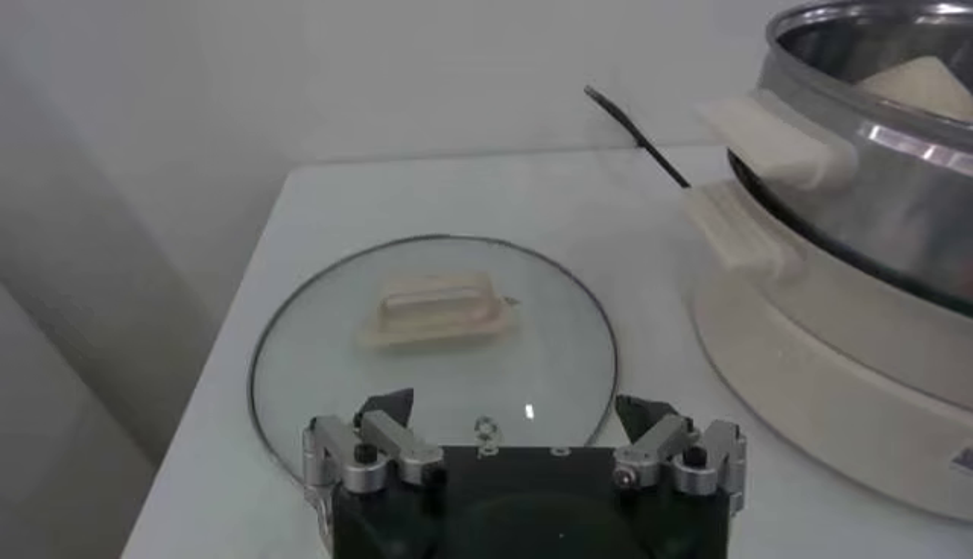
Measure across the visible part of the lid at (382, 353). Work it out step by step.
True size ≈ 27.7 cm
Edges: (252, 367), (610, 329)
Apparent size = √((610 − 252)² + (367 − 329)²) = 360 px
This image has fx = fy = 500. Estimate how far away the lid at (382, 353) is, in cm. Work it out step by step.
Distance from the camera = focal length × true size ÷ apparent size = 500 × 27.7 ÷ 360 = 38.5 cm
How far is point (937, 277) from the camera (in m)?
0.22
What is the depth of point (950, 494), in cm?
26.8
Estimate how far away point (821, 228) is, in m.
0.26
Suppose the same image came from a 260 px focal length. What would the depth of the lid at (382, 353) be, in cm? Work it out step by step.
Distance from the camera = focal length × true size ÷ apparent size = 260 × 27.7 ÷ 360 = 20.0 cm
